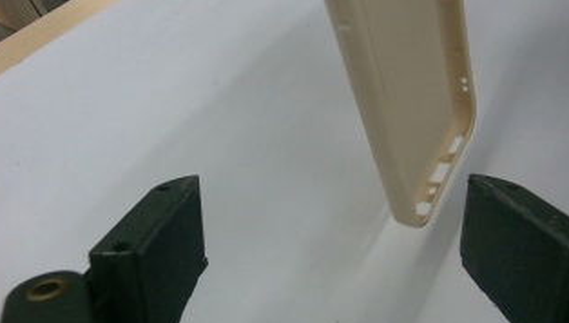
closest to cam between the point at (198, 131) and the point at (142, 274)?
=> The point at (142, 274)
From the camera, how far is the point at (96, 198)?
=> Approximately 0.258 meters
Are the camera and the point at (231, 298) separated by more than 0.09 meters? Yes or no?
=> Yes
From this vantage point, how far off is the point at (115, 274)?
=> Approximately 0.070 meters
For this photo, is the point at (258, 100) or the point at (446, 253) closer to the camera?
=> The point at (446, 253)
